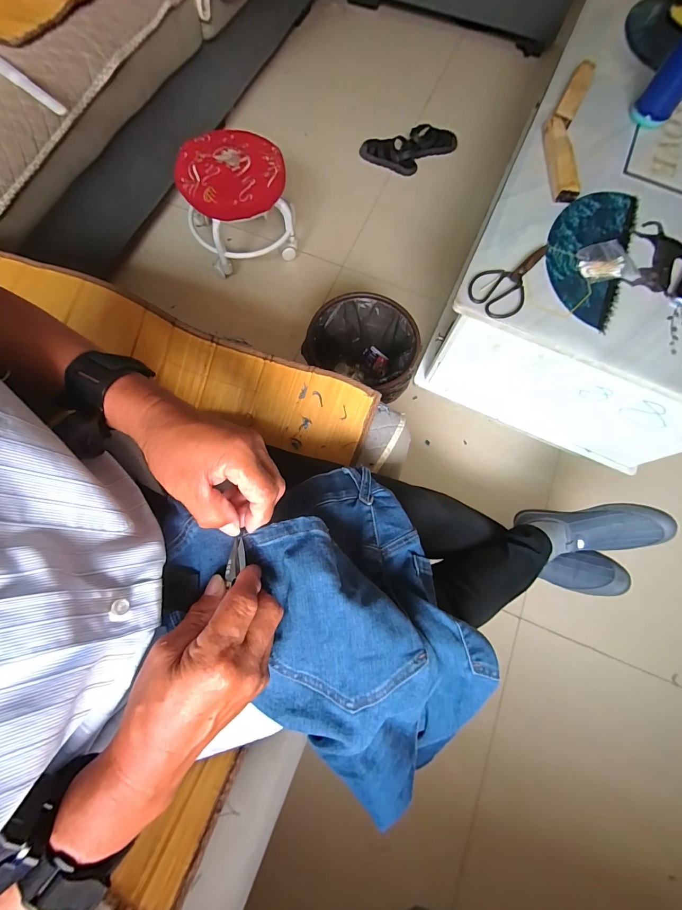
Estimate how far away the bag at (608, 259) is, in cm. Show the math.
Edge pixels: (577, 267), (638, 269)
Actual size ≈ 11.7 cm
Size in pixels = √((638 − 577)² + (269 − 267)²) = 61 px
Focal length ≈ 340 px
Depth = focal length × actual size / size in pixels = 340 × 11.7 / 61 = 65.2 cm
